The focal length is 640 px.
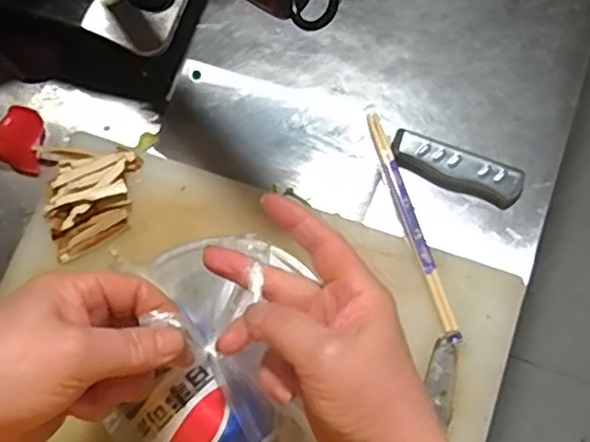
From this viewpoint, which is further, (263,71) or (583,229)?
(583,229)

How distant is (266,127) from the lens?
1.803 ft

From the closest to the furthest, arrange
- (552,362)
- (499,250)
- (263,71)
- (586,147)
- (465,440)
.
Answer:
(465,440), (499,250), (263,71), (552,362), (586,147)

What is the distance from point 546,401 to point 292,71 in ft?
3.335

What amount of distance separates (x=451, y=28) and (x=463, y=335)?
284 mm

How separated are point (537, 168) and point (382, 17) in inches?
7.75

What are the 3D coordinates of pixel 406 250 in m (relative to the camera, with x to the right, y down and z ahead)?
(0.089, 0.024, 0.504)

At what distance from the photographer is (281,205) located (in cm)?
34.8

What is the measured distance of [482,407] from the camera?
1.563 ft

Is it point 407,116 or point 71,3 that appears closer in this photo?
point 71,3

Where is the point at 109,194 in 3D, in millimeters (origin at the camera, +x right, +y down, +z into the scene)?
(-143, -21, 502)

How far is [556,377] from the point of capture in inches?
51.27

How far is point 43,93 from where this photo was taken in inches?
22.49

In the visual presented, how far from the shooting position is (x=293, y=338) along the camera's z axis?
0.988ft

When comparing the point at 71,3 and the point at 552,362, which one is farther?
the point at 552,362

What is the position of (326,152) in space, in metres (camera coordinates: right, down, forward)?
(0.027, -0.059, 0.550)

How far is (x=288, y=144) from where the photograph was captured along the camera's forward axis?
549 mm

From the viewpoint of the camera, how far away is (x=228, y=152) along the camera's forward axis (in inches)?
21.76

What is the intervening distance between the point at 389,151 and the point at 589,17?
0.791ft

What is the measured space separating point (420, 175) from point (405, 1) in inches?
6.78

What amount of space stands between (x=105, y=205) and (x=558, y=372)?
1.107 m

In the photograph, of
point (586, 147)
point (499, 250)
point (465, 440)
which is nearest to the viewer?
point (465, 440)

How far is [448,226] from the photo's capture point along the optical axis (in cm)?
52.8
